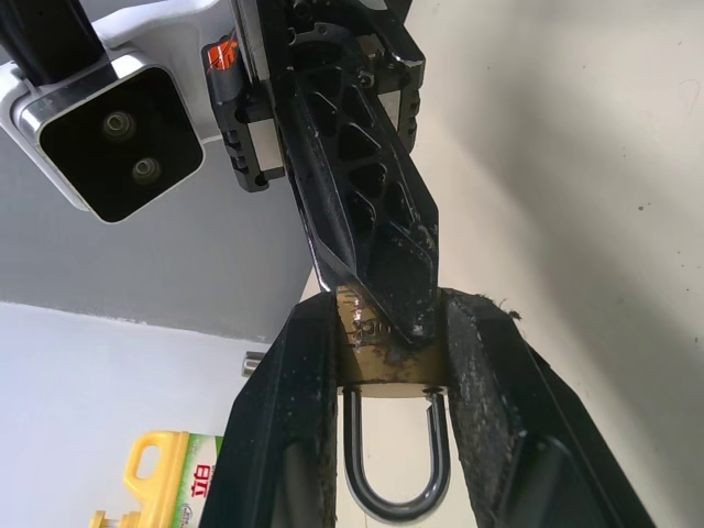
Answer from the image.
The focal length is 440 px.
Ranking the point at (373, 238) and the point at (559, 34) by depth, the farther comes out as the point at (559, 34).
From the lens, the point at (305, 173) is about 10.5 cm away.
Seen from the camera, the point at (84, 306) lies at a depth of 83.7 cm.
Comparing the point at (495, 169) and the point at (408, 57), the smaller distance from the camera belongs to the point at (408, 57).
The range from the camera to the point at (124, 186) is 13.1 cm.
